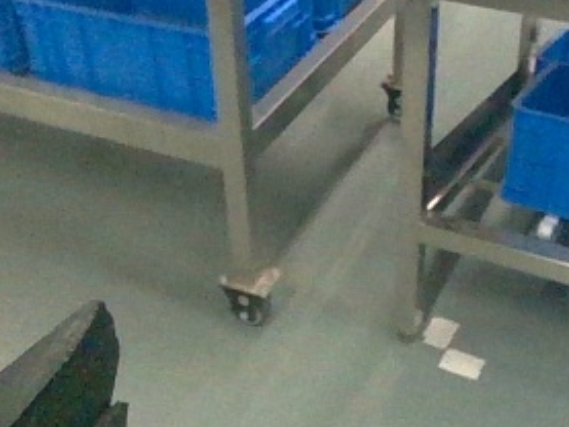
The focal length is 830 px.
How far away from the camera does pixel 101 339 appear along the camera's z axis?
0.337 feet

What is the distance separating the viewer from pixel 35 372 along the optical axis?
8.9cm

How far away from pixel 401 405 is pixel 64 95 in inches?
30.08

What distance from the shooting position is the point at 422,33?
1110 mm

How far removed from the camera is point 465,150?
5.022 feet

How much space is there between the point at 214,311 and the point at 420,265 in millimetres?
418

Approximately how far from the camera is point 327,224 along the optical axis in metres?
1.743

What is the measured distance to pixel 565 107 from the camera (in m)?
1.476

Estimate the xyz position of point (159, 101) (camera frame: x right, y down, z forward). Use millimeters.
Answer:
(-204, -187, 1390)

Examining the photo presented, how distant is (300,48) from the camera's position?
1.481 metres

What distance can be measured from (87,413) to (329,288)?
1503mm

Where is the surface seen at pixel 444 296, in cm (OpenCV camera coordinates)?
(30.0, 15.5, 155.1)

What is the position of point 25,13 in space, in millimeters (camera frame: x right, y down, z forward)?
(-430, -338, 1421)

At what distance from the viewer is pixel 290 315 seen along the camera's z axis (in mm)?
1544

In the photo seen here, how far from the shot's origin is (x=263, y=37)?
52.75 inches
